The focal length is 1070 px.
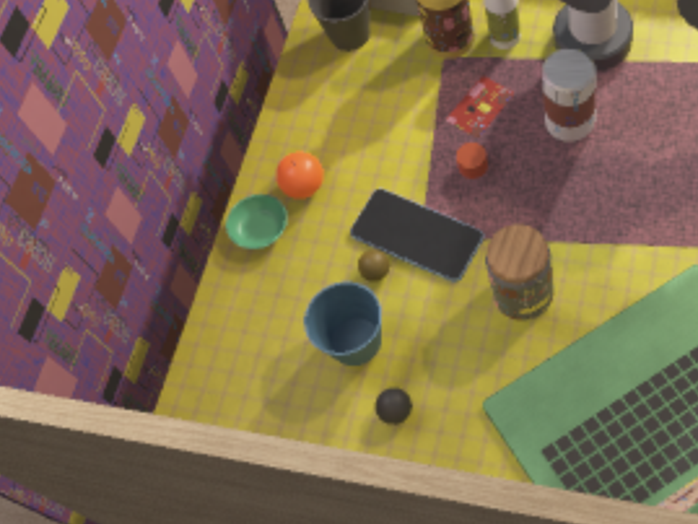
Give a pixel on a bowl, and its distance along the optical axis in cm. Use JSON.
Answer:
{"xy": [255, 221], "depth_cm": 142.5}

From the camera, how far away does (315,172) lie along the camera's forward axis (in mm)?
1392

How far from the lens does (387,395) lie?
4.092 feet

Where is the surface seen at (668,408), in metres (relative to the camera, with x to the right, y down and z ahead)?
(0.364, 0.169, 1.200)

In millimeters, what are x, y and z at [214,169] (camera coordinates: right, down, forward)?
(-203, -142, 1695)

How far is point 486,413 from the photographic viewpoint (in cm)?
124.6

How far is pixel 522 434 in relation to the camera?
1225 mm

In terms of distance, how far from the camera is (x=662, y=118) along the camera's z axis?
137.4cm

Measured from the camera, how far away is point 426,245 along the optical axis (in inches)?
53.36

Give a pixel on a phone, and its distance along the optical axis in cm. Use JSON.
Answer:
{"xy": [416, 234], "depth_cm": 136.5}

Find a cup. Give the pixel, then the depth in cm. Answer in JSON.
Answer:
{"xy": [346, 322], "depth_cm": 133.8}

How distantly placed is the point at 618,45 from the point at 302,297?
532 mm

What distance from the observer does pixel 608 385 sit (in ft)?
4.026

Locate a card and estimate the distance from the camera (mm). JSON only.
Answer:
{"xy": [481, 107], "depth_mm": 1435}

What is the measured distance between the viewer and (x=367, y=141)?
1.449 meters
